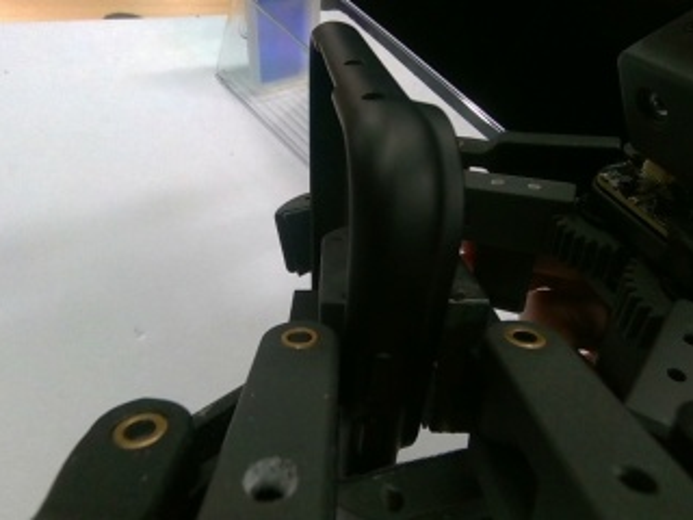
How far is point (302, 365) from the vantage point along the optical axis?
0.069m

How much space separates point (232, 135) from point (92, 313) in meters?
0.168

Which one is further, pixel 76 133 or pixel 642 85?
pixel 76 133

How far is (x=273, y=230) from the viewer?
295mm

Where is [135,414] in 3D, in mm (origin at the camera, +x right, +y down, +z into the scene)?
(-28, 20, 61)

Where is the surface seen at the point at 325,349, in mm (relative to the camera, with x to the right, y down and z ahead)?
(-3, 14, 73)

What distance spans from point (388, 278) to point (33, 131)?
0.285 meters

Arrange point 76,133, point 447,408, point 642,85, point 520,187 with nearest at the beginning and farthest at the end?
point 447,408
point 642,85
point 520,187
point 76,133

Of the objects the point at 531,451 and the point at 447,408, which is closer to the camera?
the point at 531,451

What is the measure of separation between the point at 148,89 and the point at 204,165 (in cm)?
7.9

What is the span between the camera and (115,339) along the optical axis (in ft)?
0.705

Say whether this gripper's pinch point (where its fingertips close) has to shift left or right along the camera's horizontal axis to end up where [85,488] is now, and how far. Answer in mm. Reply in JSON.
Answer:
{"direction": "left", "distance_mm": 35}

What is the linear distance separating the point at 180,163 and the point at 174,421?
26.6 centimetres

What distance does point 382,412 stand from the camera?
8.2 cm

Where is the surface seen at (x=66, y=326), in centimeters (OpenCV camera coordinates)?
(-12.7, 3.0, 20.9)

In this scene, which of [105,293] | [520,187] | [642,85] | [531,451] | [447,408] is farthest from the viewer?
[105,293]

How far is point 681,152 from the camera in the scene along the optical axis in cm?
12.2

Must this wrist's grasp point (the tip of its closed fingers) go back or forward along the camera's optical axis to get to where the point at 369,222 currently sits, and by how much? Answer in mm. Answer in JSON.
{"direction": "back", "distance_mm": 45}

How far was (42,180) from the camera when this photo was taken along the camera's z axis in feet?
0.819

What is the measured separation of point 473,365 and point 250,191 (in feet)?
0.819

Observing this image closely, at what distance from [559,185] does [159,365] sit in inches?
7.18

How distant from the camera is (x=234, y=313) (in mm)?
249

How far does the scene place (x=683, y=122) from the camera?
117mm

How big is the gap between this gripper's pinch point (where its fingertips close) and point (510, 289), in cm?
7.7

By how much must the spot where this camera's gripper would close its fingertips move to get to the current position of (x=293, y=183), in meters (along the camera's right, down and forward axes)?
(-0.044, -0.056, 0.216)

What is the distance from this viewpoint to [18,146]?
0.843ft

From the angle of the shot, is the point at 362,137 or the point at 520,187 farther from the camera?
the point at 520,187
